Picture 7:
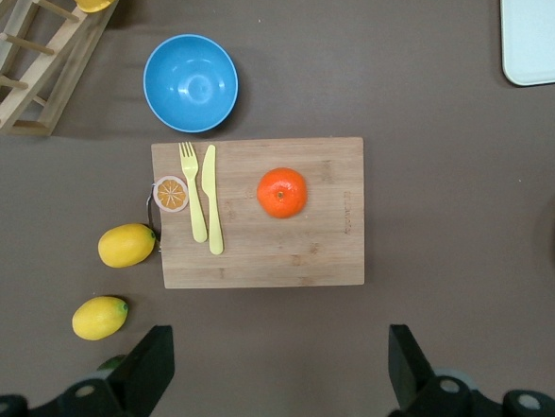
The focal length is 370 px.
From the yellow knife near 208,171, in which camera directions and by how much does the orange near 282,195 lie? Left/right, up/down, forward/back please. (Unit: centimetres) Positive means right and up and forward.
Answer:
[+12, -4, -5]
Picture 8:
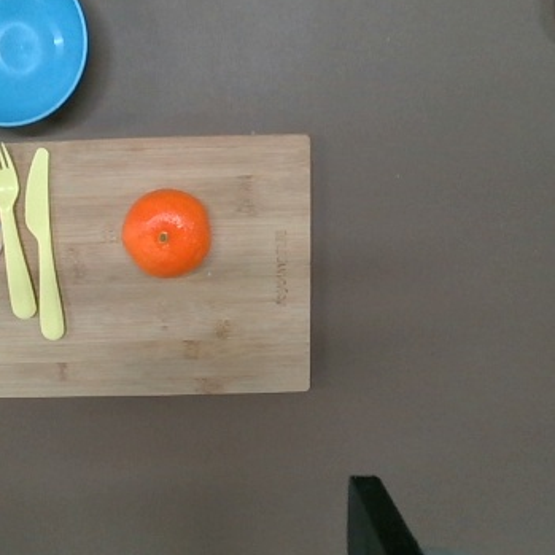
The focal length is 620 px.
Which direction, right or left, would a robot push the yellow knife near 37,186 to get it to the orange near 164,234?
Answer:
right
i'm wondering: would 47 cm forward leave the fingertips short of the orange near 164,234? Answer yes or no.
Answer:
no
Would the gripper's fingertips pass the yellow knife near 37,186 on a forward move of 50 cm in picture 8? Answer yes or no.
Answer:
yes
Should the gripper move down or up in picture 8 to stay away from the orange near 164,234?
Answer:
down
